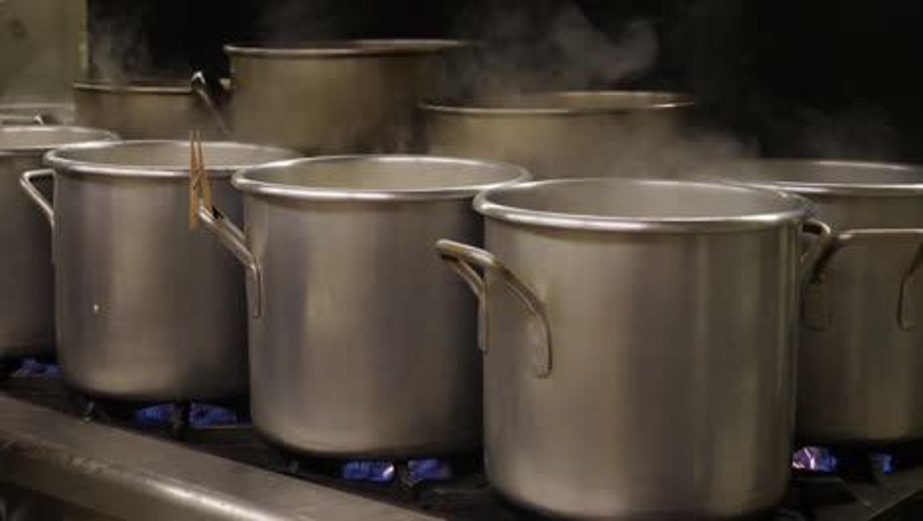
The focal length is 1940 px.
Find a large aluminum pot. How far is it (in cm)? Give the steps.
Location: (361, 302)
Endpoints: (354, 156), (373, 456)
Size in the image = √((373 - 354)² + (456 - 156)²) = 301 px
Actual size ≈ 32.8 cm
Distance = focal length × actual size / size in the image = 1940 × 32.8 / 301 = 211.4 cm
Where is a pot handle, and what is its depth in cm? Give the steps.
Location: (480, 291)
Endpoints: (450, 241), (551, 370)
Size in the image = √((551 - 450)² + (370 - 241)²) = 164 px
Actual size ≈ 16.4 cm
Distance = focal length × actual size / size in the image = 1940 × 16.4 / 164 = 194.0 cm
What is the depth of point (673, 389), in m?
1.89
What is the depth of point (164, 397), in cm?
236.2
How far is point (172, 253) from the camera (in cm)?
232.8
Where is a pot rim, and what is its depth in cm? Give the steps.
Location: (643, 222)
Endpoints: (474, 206), (809, 214)
Size in the image = √((809 - 474)² + (214 - 206)²) = 335 px
Actual size ≈ 33.7 cm
Distance = focal length × actual size / size in the image = 1940 × 33.7 / 335 = 195.2 cm
